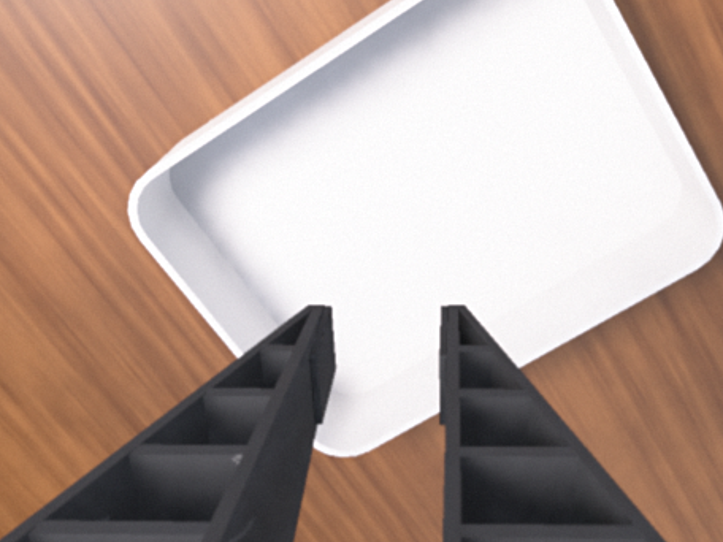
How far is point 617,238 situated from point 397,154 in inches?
4.73

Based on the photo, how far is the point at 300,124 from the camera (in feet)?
1.283

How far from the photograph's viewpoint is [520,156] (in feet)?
1.282

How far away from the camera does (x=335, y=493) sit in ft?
1.572

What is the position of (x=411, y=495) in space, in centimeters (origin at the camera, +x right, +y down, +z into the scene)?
(2.9, 13.0, 47.7)

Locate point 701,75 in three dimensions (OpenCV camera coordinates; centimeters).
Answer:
(16.2, -9.3, 37.3)

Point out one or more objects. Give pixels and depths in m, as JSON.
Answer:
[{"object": "bin", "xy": [439, 181], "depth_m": 0.398}]

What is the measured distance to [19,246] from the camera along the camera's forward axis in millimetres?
428

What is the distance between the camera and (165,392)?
45.8cm

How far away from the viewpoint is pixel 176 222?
39.5cm

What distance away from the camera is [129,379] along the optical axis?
1.495 feet

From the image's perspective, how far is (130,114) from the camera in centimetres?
39.7
